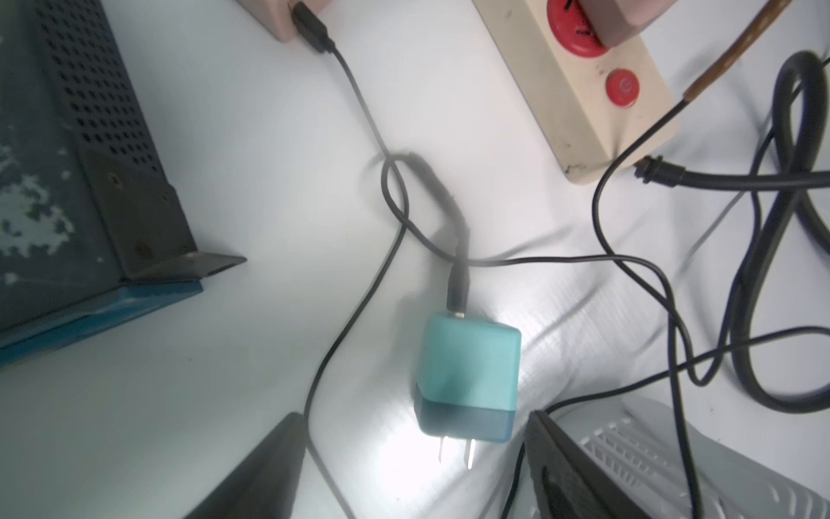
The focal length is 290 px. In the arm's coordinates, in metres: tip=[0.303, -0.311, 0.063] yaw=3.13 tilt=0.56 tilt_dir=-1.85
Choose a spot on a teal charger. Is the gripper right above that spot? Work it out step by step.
Teal charger: at (468, 370)
Where the gripper would land: (398, 374)
Offset right in the picture ≈ 0.027 m
Offset up in the picture ≈ 0.007 m
Picture right, in the arm's axes = (cos(yaw), sin(yaw)) = (cos(3.13), sin(3.13)) = (-1.000, 0.012)
Picture up, in the arm's axes = (-sin(yaw), cos(yaw)) = (-0.012, -1.000)
Move = offset right × picture right + offset up × picture up = 0.027 × (-1.000, 0.012) + 0.007 × (-0.012, -1.000) = (-0.027, -0.007) m
New position = tip + move = (0.303, -0.311) + (-0.027, -0.007) = (0.276, -0.318) m
Distance to move = √((-0.027)² + (-0.007)²) = 0.028 m
Lined up (within 0.02 m)? 0.028 ≥ 0.02, so no
